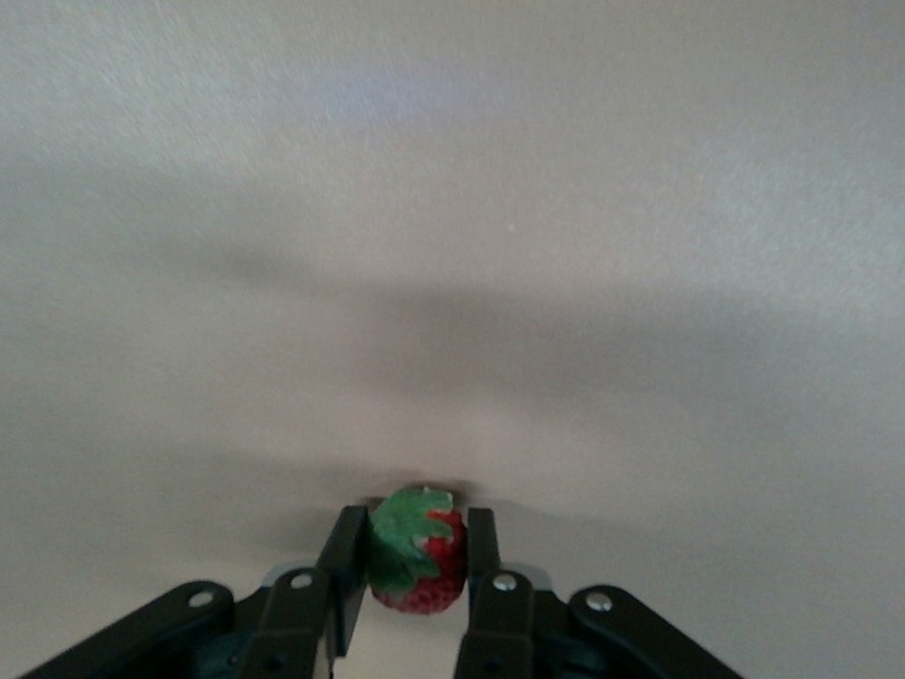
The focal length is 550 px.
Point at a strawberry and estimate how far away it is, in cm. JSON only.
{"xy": [419, 566], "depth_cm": 13.9}
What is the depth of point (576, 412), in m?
0.155
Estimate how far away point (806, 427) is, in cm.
15.8
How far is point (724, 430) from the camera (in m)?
0.157
